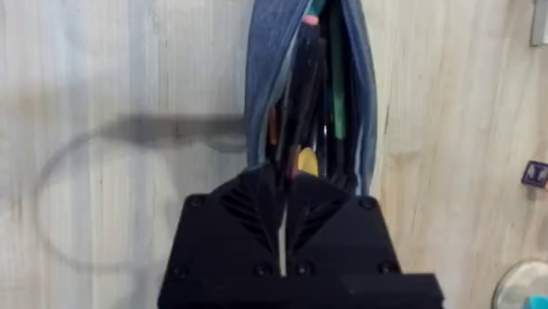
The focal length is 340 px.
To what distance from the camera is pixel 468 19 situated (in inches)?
14.09

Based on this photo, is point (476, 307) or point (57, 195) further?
point (476, 307)

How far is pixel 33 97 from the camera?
0.902 feet

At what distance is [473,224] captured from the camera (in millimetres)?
403

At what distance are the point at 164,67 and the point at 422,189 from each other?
29.7 cm

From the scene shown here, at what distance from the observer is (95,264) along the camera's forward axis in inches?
12.06

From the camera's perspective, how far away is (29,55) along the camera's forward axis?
0.269 meters

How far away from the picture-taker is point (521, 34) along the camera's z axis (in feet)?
1.236

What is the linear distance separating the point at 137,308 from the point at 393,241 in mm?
274

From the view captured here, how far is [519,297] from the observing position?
425 millimetres

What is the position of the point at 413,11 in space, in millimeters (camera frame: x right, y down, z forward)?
(142, -146, 342)

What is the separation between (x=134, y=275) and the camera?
31.6 cm

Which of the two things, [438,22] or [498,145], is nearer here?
[438,22]

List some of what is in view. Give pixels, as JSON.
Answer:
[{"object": "green pen", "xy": [335, 103]}]

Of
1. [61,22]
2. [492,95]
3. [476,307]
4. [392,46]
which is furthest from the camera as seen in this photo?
[476,307]

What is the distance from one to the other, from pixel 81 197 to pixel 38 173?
3.8 cm

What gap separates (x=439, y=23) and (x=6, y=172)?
1.397 ft

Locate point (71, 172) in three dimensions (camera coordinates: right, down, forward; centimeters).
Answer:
(-17.2, 1.5, 29.0)
